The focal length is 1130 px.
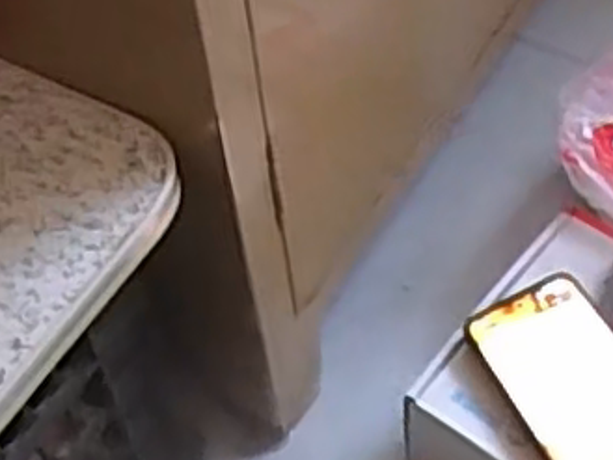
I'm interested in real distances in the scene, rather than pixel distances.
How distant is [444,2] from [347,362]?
0.345m

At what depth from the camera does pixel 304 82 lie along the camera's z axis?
2.711ft

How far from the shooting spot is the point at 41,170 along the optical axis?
20.08 inches

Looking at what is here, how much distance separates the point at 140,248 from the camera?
49.0 centimetres

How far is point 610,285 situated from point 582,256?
0.033 metres

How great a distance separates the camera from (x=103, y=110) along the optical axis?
0.527 m

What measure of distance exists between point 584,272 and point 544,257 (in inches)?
1.22

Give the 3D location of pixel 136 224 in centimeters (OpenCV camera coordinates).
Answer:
(-7.2, -0.3, 48.9)

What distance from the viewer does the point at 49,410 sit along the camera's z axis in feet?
1.769

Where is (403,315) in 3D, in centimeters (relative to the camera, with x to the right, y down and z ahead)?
(7.2, 6.2, 82.7)

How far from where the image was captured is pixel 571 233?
2.415 feet

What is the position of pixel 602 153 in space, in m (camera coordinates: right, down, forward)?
(0.195, -0.050, 0.729)

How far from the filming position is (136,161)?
0.508 metres

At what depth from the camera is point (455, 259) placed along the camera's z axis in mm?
839

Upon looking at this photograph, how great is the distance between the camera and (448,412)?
0.663 metres
